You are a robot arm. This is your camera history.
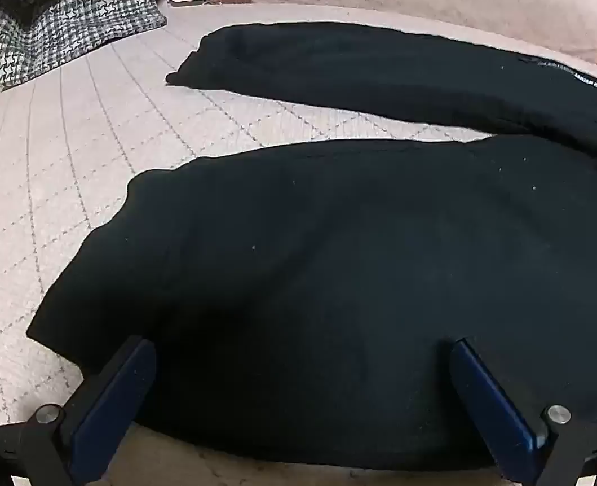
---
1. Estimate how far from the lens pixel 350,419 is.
94 millimetres.
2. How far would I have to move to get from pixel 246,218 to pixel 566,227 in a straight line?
155 millimetres.
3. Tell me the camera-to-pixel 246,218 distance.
133 millimetres.
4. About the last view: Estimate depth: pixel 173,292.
115 millimetres.
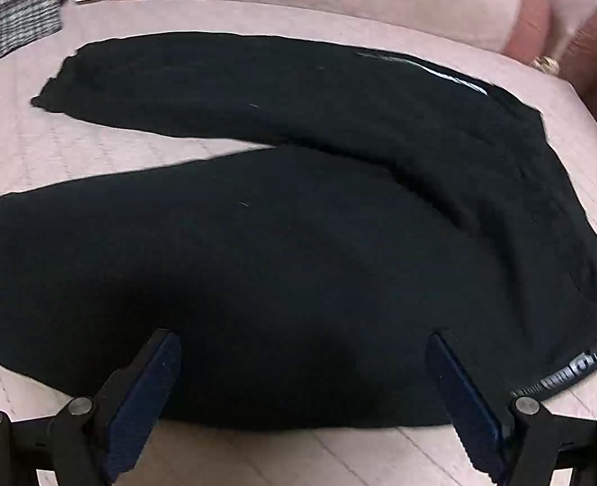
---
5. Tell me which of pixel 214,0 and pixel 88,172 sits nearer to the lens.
Pixel 88,172.
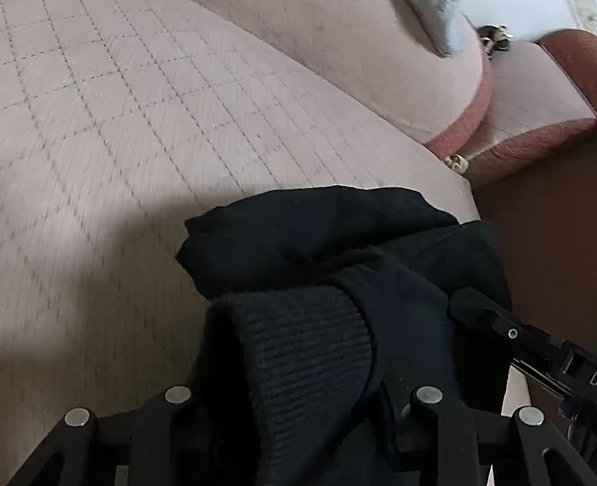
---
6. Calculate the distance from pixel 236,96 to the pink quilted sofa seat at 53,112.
152 millimetres.
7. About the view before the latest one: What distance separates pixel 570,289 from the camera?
211 millimetres.
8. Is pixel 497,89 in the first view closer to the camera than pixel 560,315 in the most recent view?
Yes.
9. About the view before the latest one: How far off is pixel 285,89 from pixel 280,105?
27 millimetres.
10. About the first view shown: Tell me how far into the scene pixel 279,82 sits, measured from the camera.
219 millimetres.
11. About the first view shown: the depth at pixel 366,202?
142 millimetres.
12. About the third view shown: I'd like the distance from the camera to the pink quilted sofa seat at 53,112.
147 millimetres.
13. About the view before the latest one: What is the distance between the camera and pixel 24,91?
265 millimetres.
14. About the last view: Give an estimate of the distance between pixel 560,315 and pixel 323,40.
640 millimetres.
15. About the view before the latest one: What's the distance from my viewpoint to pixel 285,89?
272 millimetres.
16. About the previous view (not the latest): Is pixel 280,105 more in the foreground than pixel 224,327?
No.
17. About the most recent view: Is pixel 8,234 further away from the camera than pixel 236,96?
No.
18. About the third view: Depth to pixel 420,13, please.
363 millimetres.
